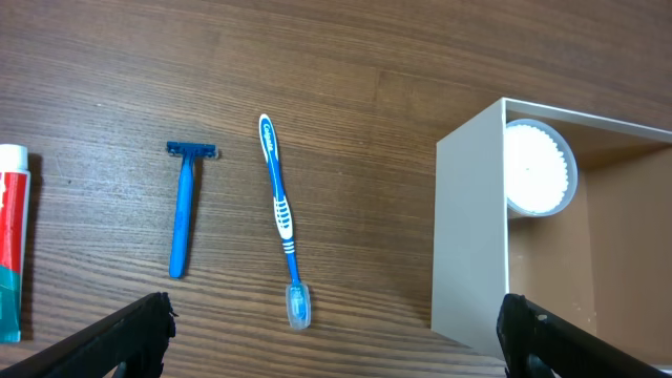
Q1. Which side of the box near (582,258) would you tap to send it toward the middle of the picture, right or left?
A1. right

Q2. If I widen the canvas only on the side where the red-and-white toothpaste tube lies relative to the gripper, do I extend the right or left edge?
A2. left

